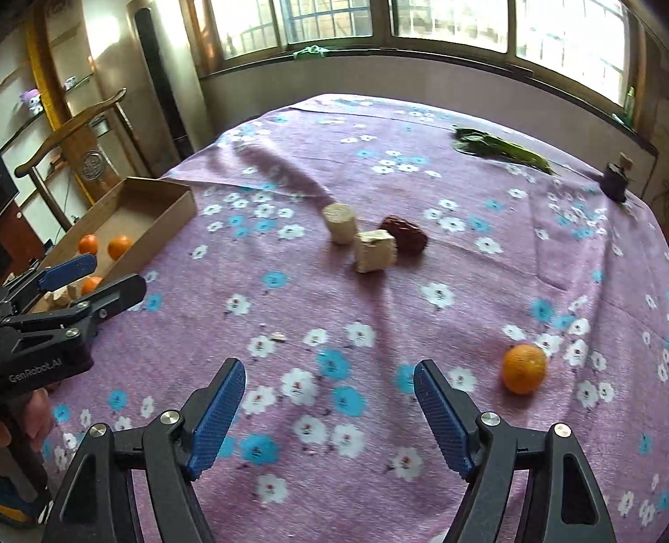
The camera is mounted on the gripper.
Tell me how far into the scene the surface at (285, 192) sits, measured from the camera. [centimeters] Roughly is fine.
32 centimeters
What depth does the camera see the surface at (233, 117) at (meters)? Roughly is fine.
1.67 meters
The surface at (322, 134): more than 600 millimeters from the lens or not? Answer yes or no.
No
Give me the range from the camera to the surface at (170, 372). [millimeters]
177 millimeters
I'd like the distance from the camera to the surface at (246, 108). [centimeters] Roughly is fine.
158 centimeters
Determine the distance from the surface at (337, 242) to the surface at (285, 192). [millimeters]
120 millimeters
